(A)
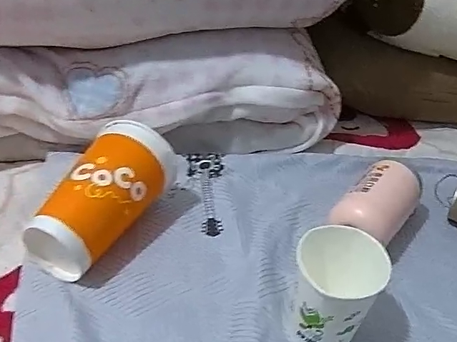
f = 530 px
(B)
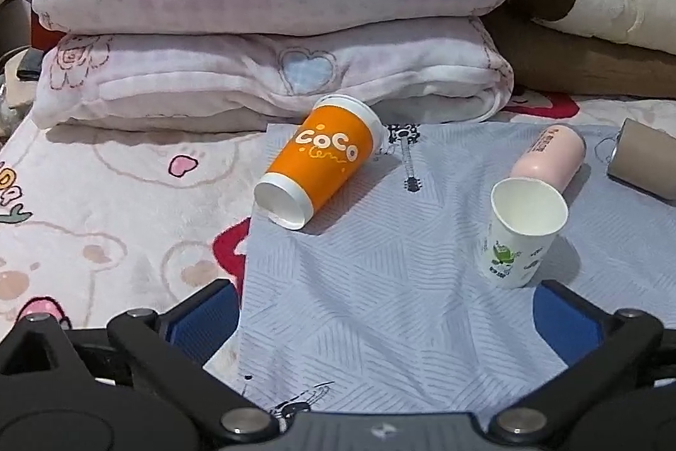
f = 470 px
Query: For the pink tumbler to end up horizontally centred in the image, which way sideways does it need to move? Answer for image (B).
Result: left
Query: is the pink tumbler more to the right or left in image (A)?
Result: right
